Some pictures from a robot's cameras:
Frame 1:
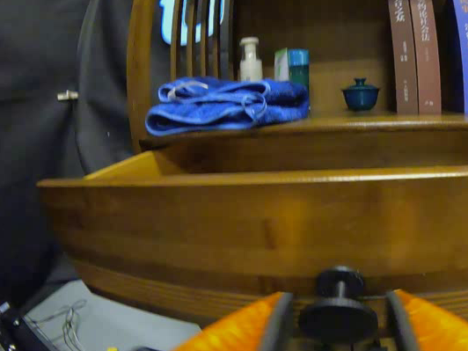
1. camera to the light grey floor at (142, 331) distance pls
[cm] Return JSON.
{"result_cm": 56.8}
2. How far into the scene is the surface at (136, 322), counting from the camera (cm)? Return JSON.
{"result_cm": 60.5}
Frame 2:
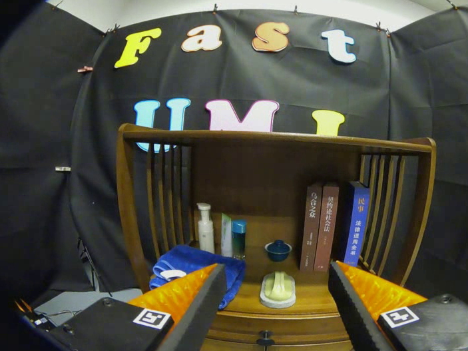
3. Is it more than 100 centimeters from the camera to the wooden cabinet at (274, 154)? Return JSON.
{"result": false}
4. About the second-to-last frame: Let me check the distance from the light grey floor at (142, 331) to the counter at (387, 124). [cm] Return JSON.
{"result_cm": 69.2}
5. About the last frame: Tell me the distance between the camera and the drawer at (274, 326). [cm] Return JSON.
{"result_cm": 31.5}
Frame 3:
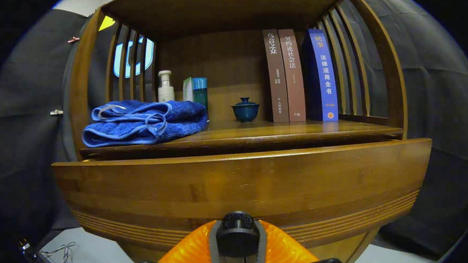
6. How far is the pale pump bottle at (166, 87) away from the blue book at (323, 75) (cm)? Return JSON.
{"result_cm": 38.3}
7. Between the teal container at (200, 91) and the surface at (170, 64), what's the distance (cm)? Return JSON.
{"result_cm": 22.2}
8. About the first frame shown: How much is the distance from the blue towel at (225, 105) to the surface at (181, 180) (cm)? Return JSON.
{"result_cm": 18.2}
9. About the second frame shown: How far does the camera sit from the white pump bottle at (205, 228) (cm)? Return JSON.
{"result_cm": 57.8}
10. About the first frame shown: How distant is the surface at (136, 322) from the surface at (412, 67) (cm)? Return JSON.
{"result_cm": 84.4}
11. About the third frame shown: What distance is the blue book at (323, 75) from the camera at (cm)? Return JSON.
{"result_cm": 33.7}
